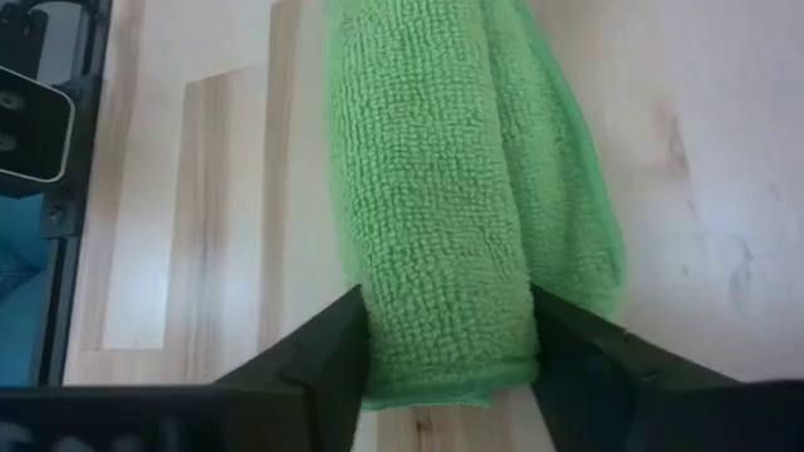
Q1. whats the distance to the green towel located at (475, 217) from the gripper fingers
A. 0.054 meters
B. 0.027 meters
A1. B

